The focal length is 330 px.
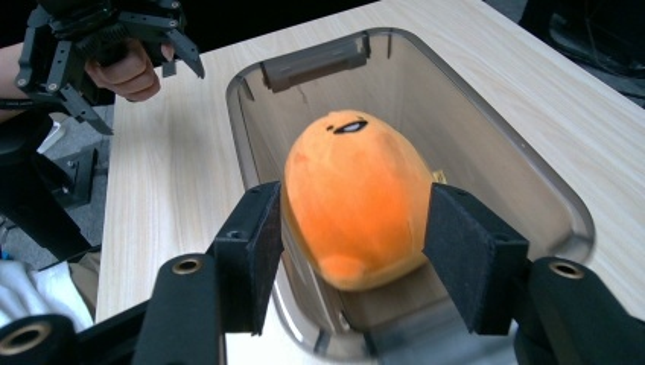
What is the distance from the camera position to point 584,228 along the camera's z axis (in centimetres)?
16.2

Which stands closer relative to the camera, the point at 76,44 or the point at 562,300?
the point at 562,300

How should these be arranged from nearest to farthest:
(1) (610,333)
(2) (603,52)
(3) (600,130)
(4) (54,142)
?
1. (1) (610,333)
2. (3) (600,130)
3. (2) (603,52)
4. (4) (54,142)

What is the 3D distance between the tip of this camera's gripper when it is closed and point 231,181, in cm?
28.3

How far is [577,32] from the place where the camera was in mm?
1406

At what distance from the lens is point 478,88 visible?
0.415m

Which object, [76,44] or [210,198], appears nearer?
[76,44]

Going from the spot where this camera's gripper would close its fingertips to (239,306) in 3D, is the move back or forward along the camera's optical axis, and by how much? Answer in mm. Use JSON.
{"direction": "back", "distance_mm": 39}

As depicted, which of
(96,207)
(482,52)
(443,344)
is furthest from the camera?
(96,207)

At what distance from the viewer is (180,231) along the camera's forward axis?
0.341 meters

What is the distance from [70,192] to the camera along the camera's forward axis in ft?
4.184

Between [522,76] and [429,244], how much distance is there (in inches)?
16.28

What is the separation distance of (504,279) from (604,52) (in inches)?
70.89

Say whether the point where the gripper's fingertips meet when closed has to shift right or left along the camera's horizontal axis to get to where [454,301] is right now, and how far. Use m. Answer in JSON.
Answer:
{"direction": "right", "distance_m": 0.025}

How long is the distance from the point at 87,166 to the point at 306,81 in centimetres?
142.4

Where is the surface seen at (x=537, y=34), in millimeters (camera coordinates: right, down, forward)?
(948, -654, 1445)

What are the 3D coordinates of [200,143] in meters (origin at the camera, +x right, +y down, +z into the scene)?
(-0.154, -0.049, 0.416)

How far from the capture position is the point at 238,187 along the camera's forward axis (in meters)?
0.366

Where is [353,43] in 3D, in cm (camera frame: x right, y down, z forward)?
(2.7, -11.9, 28.3)

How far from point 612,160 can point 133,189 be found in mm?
515

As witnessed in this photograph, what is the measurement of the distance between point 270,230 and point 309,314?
8.8 cm

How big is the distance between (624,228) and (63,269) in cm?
60.1

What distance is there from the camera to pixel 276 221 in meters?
0.094

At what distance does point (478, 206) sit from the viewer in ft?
0.276

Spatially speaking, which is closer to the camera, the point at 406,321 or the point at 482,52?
the point at 406,321

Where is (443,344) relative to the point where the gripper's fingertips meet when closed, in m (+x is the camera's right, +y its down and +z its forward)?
(0.045, 0.065, 0.033)

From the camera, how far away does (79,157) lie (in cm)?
138.8
